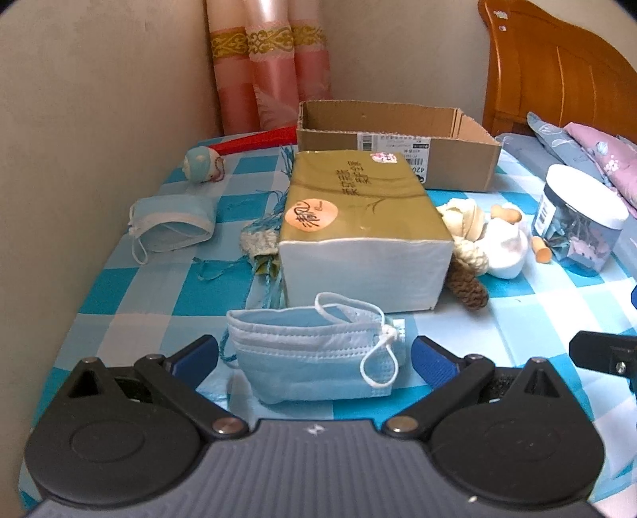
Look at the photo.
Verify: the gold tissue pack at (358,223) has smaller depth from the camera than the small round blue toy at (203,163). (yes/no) Yes
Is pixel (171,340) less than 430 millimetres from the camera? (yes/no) Yes
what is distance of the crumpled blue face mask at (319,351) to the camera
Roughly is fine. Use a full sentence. The camera's distance to the crumpled blue face mask at (319,351) comes out to 125 millimetres.
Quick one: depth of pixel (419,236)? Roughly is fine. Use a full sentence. The range from the camera to pixel (419,236) is 149 millimetres.
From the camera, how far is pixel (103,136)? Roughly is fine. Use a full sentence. Relative to the camera, pixel (103,136) sits at a depth of 231 millimetres.
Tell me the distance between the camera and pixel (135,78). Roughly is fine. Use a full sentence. Pixel (135,78) is at a depth of 266 millimetres.
